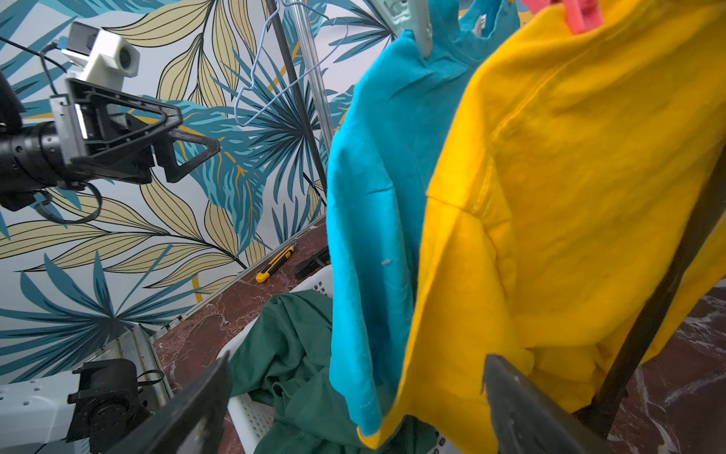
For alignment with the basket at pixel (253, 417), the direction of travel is left.
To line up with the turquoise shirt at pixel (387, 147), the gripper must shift right.
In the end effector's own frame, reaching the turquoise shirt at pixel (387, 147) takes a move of 16 mm to the right, 59 mm up and 86 mm forward.
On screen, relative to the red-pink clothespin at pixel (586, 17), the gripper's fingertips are lower.
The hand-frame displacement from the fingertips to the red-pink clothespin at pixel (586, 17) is 97 mm to the right, 113 mm up and 72 mm forward.
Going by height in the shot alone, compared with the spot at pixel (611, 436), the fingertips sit higher.
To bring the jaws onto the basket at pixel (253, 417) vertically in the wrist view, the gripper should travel 282 mm down.
